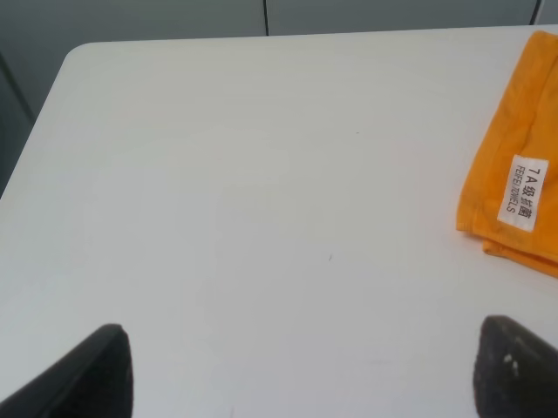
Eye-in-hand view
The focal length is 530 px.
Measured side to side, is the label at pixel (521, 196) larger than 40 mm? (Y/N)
N
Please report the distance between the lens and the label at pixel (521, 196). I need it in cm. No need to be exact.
47 cm.
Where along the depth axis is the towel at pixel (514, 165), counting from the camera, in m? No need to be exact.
It's roughly 0.48 m from the lens.
